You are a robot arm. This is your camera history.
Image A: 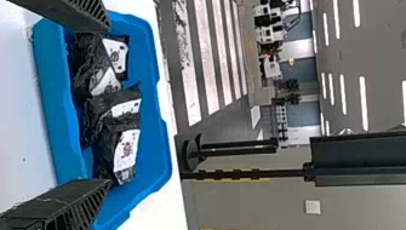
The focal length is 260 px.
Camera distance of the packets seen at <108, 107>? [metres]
About 0.403 m.
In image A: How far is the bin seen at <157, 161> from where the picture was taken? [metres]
Somewhere near 0.542 m.
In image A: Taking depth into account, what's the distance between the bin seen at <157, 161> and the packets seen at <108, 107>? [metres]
I get 0.183 m.
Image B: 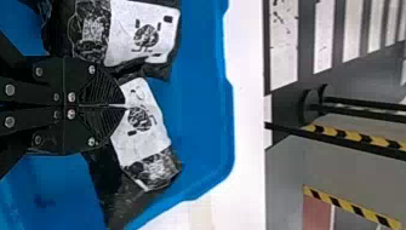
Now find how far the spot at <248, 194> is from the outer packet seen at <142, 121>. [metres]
Around 0.359 m, point to point.
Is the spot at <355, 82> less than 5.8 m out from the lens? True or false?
true
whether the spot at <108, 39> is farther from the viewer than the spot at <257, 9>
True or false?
false
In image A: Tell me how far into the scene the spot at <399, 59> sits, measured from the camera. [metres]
3.836 m from the camera.
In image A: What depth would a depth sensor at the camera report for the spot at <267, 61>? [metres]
Roughly 8.840 m.
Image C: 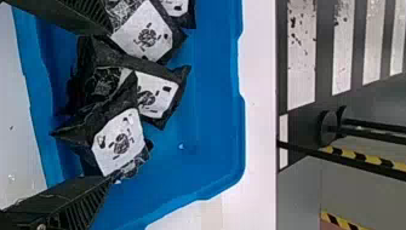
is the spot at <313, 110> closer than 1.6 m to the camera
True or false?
false
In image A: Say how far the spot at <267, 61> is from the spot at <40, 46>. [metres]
roughly 9.010 m
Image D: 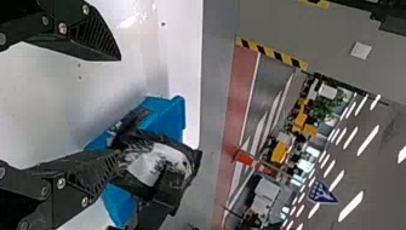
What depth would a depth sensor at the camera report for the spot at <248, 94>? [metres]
About 4.144 m from the camera.
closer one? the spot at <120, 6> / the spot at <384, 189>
The closer one is the spot at <120, 6>.
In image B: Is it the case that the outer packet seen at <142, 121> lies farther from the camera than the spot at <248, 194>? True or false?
false
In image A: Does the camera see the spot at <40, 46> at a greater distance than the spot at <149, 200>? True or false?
false
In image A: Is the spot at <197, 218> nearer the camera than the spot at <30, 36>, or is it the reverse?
Pretty sure it's the spot at <30, 36>.
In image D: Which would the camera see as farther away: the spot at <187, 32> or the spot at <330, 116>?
That's the spot at <330, 116>.
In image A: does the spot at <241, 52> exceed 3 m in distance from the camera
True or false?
true
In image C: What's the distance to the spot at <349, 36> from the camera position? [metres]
2.439 m or so.
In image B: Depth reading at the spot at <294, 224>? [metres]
About 2.590 m.
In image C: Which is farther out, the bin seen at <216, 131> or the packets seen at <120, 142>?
The bin is the more distant one.
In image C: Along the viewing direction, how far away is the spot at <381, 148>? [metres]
Close to 2.241 m.
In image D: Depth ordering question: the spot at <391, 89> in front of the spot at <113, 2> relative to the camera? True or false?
false
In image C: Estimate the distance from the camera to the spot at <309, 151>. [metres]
Roughly 1.642 m.
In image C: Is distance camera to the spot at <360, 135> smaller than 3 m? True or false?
true
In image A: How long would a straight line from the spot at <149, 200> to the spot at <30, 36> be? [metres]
About 0.405 m.
